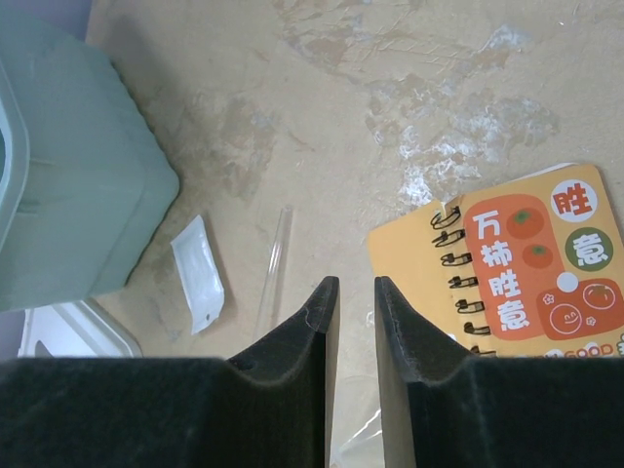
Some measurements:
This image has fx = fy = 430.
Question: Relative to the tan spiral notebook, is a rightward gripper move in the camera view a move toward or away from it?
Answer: Toward

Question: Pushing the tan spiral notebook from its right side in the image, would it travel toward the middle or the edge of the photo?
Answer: The middle

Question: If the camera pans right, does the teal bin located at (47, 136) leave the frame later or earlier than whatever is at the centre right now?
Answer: Earlier

